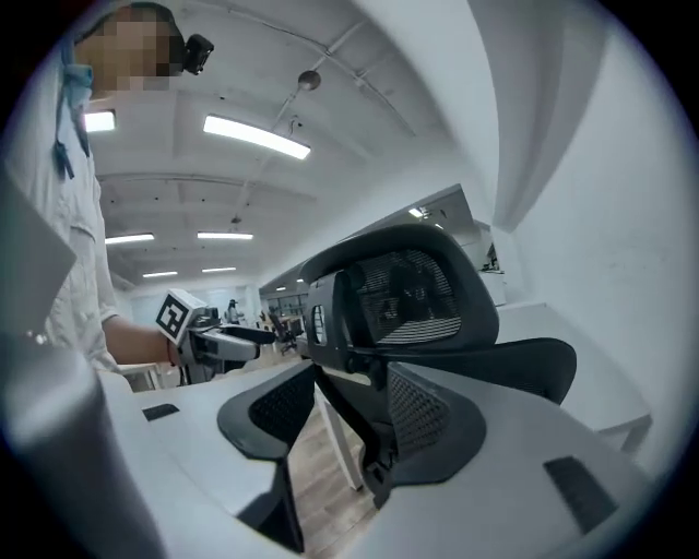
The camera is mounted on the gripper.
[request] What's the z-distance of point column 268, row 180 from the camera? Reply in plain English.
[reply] The camera is separated from point column 268, row 180 by 2.417 meters.
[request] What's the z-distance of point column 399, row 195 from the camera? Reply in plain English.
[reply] The camera is separated from point column 399, row 195 by 2.237 meters.
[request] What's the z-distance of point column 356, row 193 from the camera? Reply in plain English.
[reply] The camera is separated from point column 356, row 193 by 2.642 meters.
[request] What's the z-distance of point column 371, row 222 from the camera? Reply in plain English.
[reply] The camera is separated from point column 371, row 222 by 2.561 meters.
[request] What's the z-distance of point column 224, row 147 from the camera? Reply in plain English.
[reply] The camera is separated from point column 224, row 147 by 1.556 meters.
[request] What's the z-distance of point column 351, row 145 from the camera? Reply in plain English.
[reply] The camera is separated from point column 351, row 145 by 2.106 meters.
